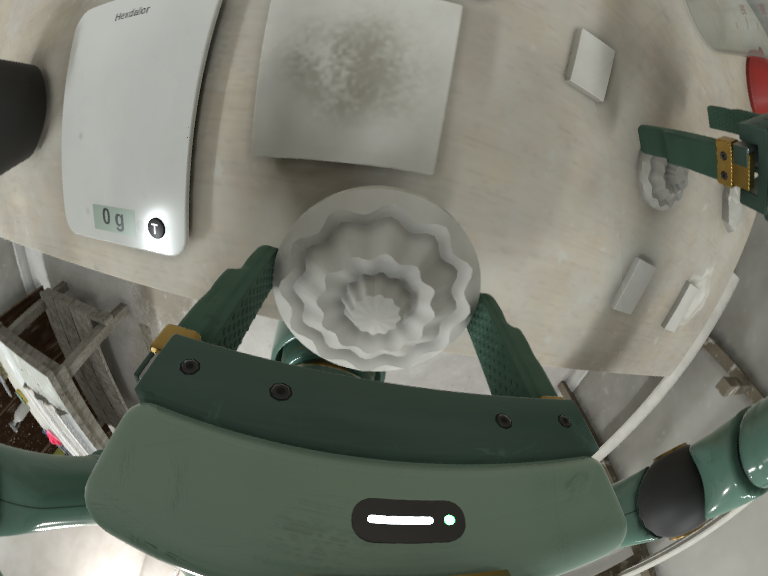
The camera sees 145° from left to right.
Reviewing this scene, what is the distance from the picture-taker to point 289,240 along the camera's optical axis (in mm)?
130

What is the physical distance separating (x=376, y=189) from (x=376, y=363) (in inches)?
3.68

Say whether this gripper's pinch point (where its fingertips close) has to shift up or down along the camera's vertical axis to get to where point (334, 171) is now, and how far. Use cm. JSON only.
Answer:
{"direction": "up", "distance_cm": 8.0}

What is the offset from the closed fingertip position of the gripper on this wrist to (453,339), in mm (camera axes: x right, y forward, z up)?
(41, 7, -29)

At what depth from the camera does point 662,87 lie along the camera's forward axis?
14.5 cm

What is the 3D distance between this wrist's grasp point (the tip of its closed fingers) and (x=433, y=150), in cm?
8.4

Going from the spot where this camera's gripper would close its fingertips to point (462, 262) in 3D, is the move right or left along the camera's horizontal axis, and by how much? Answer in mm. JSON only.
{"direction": "right", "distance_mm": 39}

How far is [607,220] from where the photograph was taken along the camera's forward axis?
0.699 ft

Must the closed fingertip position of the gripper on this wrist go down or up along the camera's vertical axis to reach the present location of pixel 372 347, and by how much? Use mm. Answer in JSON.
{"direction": "down", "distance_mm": 31}

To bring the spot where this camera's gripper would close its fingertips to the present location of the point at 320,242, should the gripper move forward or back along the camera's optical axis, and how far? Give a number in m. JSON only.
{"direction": "back", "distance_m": 0.022}

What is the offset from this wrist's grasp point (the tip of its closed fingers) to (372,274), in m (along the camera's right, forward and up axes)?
(-0.002, -0.019, 0.005)

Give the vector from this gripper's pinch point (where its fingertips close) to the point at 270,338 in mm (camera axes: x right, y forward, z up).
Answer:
(-545, 1227, -244)

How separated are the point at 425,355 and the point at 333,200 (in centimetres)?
9.5

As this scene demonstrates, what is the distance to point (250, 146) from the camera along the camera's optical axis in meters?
0.184

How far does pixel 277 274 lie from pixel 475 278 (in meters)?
0.094

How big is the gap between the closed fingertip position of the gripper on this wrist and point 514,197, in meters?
0.133

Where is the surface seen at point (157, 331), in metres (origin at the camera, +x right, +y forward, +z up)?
(-1.277, 1.365, -0.245)

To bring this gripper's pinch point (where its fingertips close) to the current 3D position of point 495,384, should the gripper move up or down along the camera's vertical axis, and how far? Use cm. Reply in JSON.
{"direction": "down", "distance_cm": 4.1}

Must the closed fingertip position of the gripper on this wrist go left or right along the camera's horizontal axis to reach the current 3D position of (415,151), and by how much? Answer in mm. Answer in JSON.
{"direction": "right", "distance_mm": 21}

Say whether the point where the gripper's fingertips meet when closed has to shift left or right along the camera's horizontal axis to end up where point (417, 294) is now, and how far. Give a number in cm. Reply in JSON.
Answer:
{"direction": "right", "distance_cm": 1.9}
